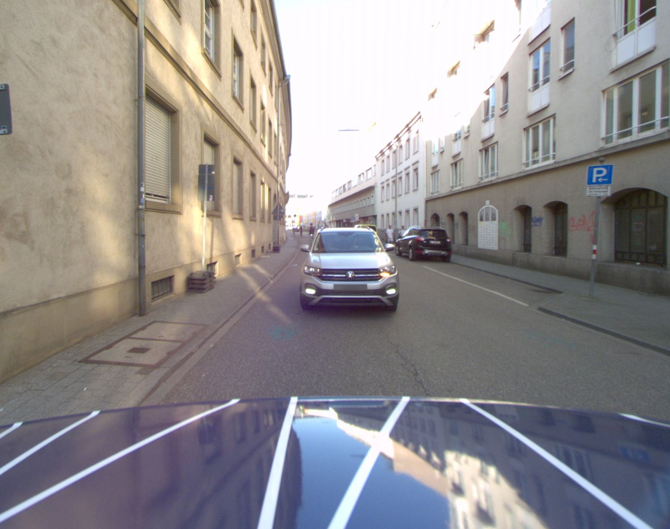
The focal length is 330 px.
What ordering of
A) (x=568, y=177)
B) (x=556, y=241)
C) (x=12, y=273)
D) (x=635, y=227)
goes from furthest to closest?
1. (x=556, y=241)
2. (x=568, y=177)
3. (x=635, y=227)
4. (x=12, y=273)

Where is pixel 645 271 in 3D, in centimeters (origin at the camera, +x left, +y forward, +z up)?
(-748, 919, -8)

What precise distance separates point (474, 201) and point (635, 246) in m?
8.03

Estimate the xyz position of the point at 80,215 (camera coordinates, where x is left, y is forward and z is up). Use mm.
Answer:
(3349, 3904, 637)

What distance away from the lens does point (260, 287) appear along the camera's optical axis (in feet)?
29.5

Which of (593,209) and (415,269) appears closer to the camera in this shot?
(593,209)

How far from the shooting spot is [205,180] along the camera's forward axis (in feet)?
23.8

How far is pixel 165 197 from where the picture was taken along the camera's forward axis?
6454mm

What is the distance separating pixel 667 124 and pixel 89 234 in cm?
1145

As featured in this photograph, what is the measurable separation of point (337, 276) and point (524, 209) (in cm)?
1080

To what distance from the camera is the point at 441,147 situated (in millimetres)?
20882

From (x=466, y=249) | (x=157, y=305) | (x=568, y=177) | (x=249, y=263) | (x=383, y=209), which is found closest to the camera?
(x=157, y=305)

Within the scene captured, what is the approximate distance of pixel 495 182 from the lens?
1473cm

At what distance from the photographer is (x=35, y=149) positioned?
314cm

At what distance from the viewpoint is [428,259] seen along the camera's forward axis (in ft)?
60.2

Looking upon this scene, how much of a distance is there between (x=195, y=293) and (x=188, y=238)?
1.30 metres

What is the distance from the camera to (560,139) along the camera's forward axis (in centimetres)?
1100

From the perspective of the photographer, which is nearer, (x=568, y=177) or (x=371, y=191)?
(x=568, y=177)

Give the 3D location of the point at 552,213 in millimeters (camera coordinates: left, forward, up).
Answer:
(-7183, 12000, 1775)

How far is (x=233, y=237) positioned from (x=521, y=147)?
11216 mm

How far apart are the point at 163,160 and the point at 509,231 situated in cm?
1302

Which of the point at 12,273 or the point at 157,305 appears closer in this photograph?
the point at 12,273

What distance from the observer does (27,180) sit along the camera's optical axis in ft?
10.1
